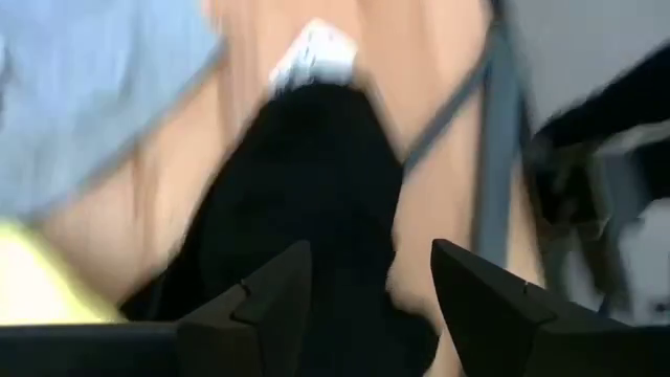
Input: Which side edge of the frame is the grey-blue cloth located at [103, 58] closest to: right or left?
Output: left
Input: From the camera's own point of view, is the grey-blue cloth located at [103, 58] toward its left or right?
Output: left
